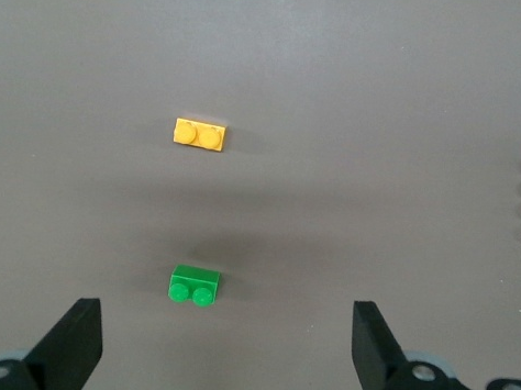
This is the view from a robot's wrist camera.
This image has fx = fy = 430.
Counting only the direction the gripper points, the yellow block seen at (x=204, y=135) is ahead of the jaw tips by 0.38 metres.
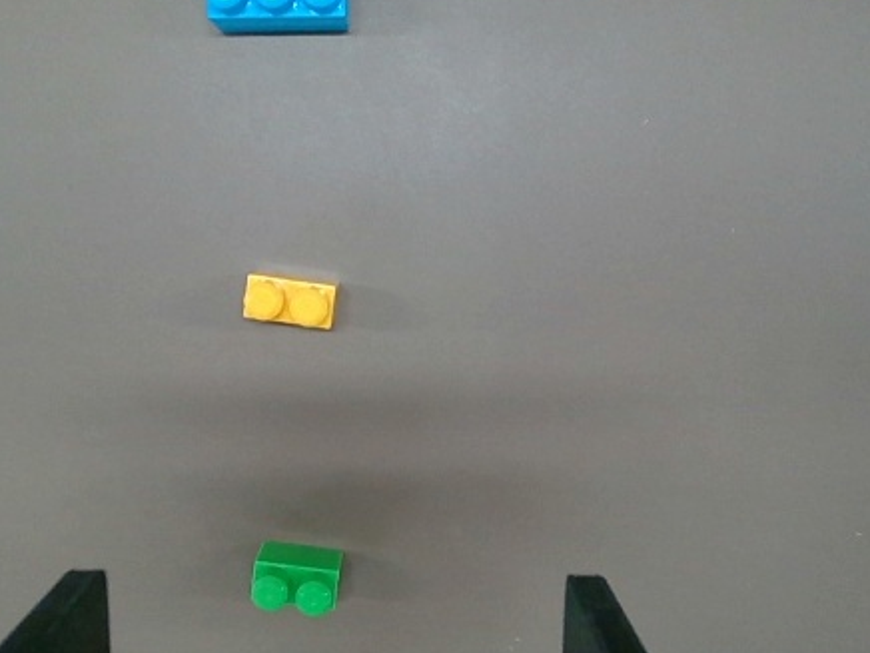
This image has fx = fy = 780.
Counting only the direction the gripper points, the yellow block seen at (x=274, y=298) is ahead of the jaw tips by 0.38 metres.
